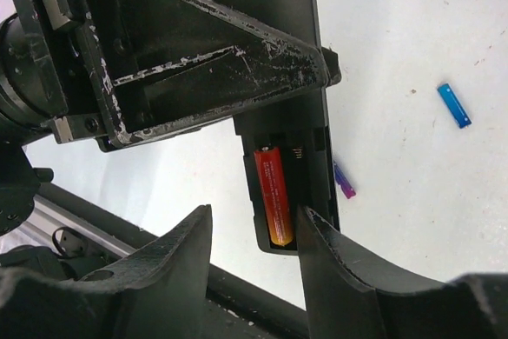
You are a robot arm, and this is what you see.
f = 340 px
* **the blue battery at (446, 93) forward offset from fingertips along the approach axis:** 7 in
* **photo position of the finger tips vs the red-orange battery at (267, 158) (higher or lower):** lower
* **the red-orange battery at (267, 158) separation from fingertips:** 1 in
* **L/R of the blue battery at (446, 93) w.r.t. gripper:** right
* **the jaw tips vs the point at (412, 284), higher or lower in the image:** higher
